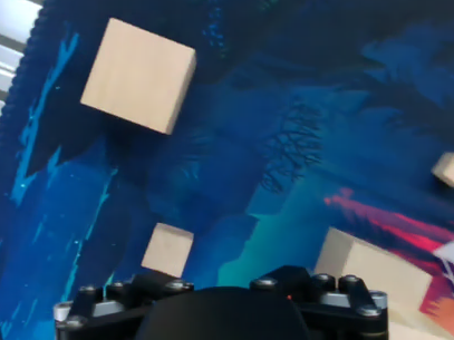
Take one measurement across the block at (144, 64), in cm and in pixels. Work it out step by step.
Real size ≈ 5.9 cm
Opposite edges: (125, 118), (155, 35)
Size in the image = sqrt((155 - 125)^2 + (118 - 35)^2) = 88 px
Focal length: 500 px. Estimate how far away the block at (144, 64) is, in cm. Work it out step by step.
Distance = focal length * real size / size in the image = 500 * 5.9 / 88 = 33.5 cm
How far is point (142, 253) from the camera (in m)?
0.398
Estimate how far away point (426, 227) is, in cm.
40.9
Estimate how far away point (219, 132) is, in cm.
40.1
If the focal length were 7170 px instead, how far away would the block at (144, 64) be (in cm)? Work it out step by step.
Distance = focal length * real size / size in the image = 7170 * 5.9 / 88 = 480.7 cm
